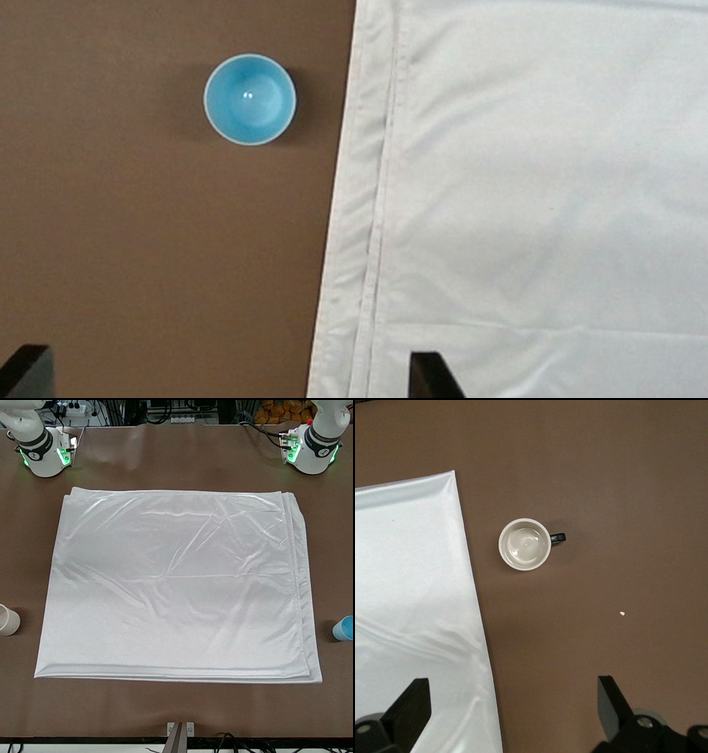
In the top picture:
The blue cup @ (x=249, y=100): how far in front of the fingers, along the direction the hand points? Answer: Something like 43.6 cm.
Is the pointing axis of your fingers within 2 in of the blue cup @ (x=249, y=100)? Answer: No.
